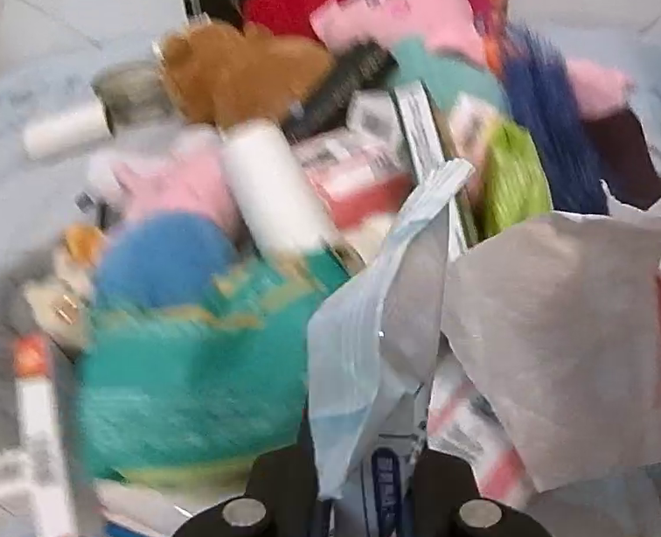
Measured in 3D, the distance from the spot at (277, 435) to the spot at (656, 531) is 9.0 in.
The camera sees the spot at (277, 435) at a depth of 8.4 in.
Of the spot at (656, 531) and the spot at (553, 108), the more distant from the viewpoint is the spot at (553, 108).
